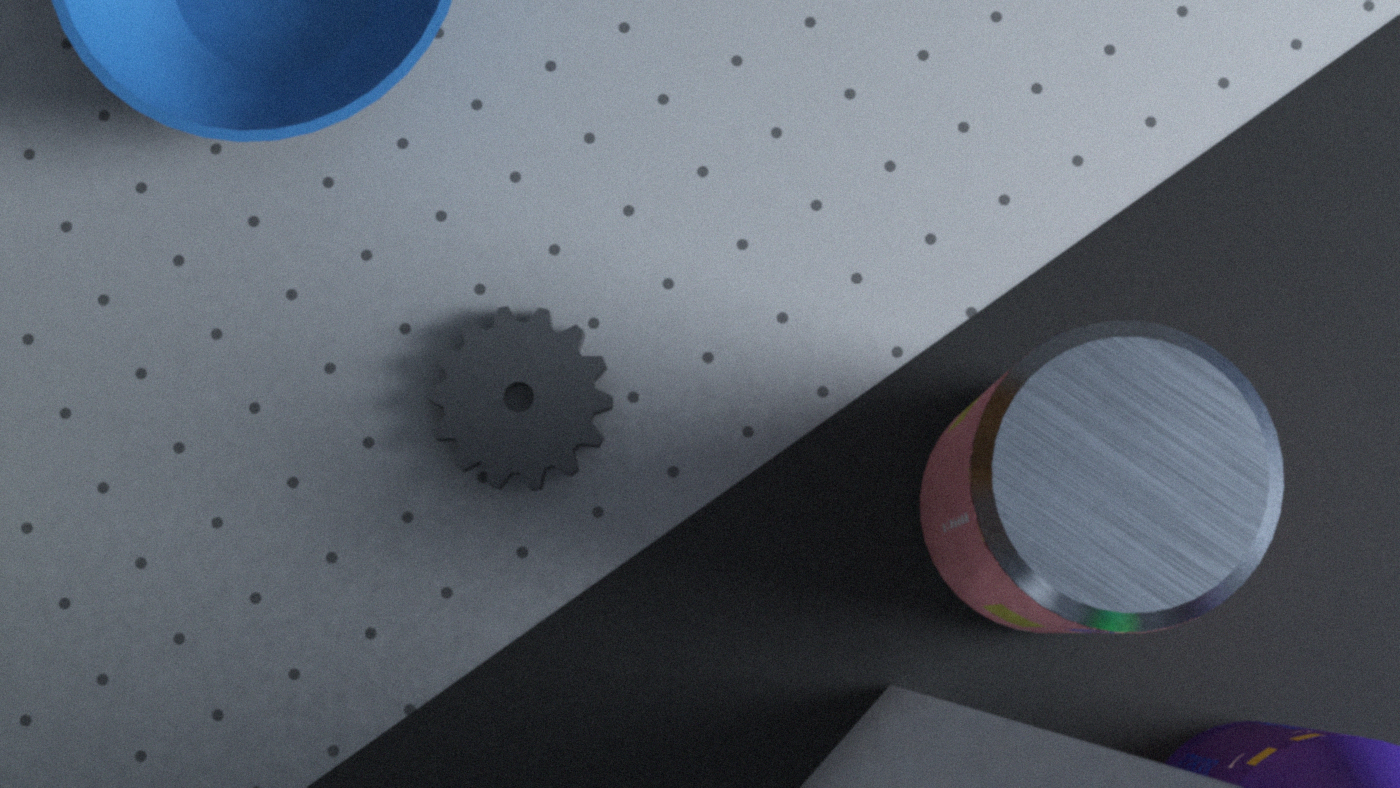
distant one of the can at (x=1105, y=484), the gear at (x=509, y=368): the gear
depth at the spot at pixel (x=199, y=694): 57.0 centimeters
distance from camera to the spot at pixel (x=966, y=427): 48.5 centimeters
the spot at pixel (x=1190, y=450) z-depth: 45.3 centimeters
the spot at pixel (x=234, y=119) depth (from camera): 56.6 centimeters
